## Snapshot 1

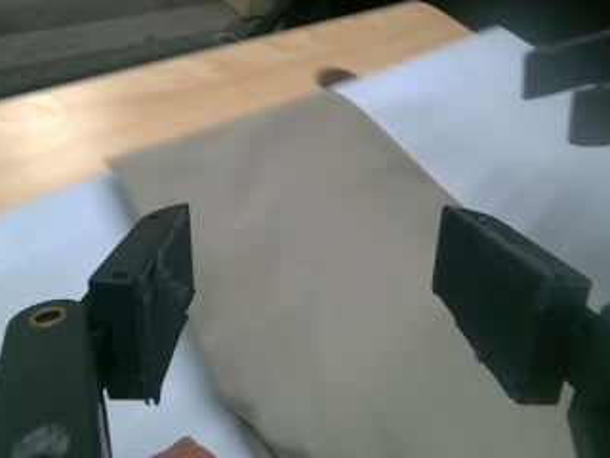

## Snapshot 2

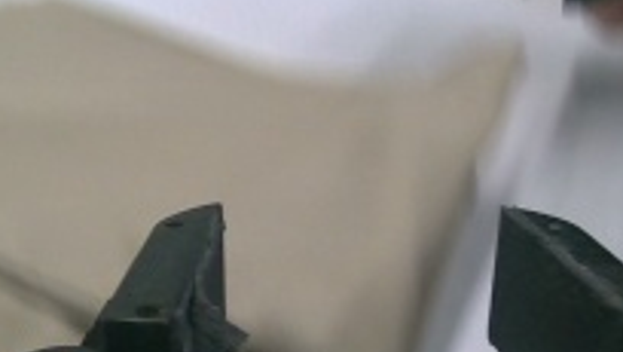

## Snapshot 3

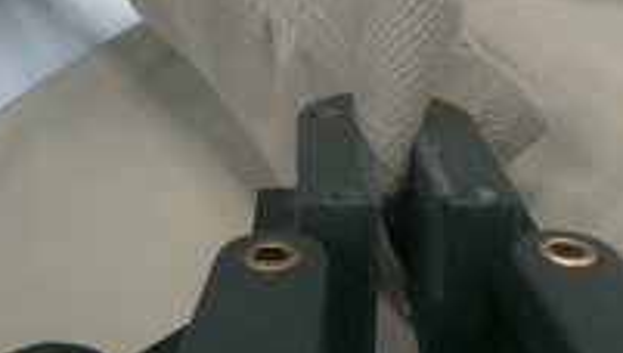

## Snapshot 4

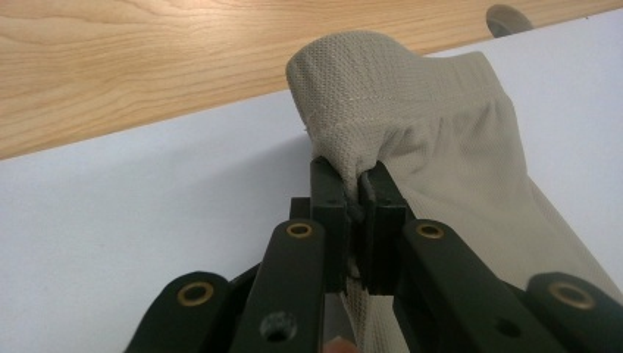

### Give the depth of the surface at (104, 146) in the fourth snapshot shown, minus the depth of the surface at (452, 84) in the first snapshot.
-24.2 centimetres

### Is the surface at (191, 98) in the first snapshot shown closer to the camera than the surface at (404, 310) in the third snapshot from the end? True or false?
False

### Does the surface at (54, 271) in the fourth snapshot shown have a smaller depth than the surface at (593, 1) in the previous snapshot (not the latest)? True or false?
True

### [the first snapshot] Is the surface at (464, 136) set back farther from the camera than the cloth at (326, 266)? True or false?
True

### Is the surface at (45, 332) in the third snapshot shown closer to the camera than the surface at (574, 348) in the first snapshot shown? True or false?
False

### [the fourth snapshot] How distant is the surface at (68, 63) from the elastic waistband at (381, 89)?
Around 16.0 centimetres

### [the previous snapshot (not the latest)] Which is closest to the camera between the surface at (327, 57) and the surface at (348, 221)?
The surface at (348, 221)

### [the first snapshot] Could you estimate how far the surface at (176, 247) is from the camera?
Around 8.7 centimetres

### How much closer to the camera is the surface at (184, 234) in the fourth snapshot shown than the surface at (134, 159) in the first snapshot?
9.4 centimetres

